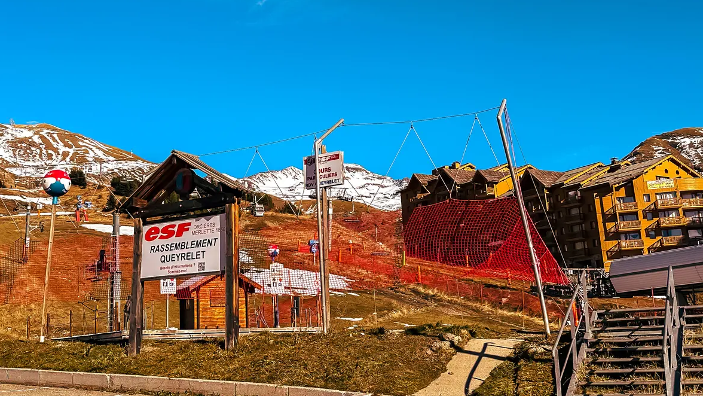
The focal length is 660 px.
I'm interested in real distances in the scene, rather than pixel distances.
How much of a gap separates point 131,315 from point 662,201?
7267cm

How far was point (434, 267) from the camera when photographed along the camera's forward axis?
47.0 metres

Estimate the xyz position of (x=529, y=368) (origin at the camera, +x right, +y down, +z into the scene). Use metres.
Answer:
(3.90, 3.78, 15.30)

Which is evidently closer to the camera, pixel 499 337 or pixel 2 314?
pixel 499 337

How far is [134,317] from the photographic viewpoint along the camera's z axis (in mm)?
17921

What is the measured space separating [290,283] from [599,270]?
27189 mm

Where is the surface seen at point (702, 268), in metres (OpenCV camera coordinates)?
(15.93, 3.16, 32.08)

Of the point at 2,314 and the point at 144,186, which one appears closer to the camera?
the point at 144,186

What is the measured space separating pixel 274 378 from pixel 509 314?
2412 centimetres

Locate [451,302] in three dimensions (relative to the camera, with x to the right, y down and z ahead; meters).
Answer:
(5.83, 6.20, 40.22)

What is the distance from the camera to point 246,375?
15657 mm

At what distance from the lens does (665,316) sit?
14.6 meters

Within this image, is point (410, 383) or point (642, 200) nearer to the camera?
point (410, 383)

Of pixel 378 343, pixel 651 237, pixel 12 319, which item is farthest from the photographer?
pixel 651 237

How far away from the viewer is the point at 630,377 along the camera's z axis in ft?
46.0

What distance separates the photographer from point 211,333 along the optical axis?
18.8 m

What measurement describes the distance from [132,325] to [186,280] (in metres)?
10.2

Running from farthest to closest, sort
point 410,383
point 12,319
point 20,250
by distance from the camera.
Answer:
point 20,250 > point 12,319 > point 410,383

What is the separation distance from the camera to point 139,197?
745 inches

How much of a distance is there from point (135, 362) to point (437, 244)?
30.5 metres

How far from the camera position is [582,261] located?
78847mm

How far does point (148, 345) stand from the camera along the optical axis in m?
18.9

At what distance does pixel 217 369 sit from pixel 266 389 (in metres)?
2.60
